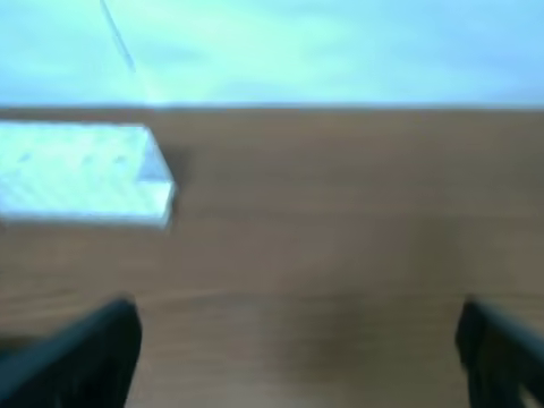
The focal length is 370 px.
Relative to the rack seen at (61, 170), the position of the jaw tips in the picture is lower.
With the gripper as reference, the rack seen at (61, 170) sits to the left.
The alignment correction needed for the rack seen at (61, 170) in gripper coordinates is 218 millimetres left and 55 millimetres down.
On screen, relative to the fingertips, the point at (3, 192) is higher.
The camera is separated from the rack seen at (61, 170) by 334 millimetres.
